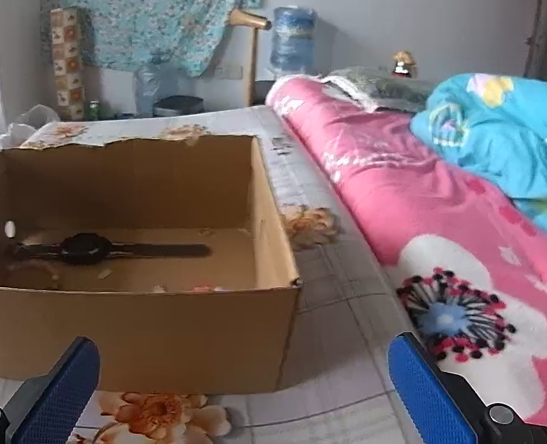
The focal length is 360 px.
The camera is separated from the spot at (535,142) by forty-nine centimetres.
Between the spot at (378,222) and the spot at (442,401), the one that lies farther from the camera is the spot at (378,222).
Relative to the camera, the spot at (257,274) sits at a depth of thirty-four centimetres.
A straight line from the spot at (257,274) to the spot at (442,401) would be twenty-seven centimetres long.
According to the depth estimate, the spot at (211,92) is two hundred sixteen centimetres from the camera.
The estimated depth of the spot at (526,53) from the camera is two hundred seven centimetres.
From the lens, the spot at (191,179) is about thirty-seven centimetres away.
